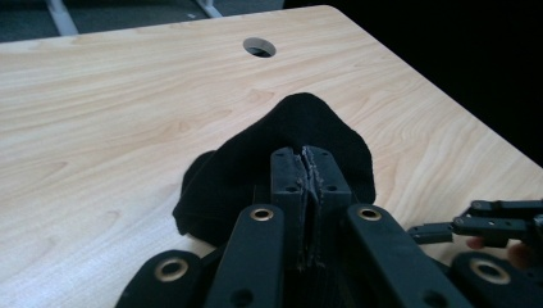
Measured from the camera, the farther of the spot at pixel (131,176) and the spot at pixel (378,184) is the spot at pixel (378,184).
Looking through the camera, the spot at pixel (181,277) is about 2.2 inches away.
The range from the camera to the spot at pixel (306,77) is 15.4 inches.
As the crow flies, the spot at pixel (378,184) to the spot at pixel (181,277) is 11.2 inches.
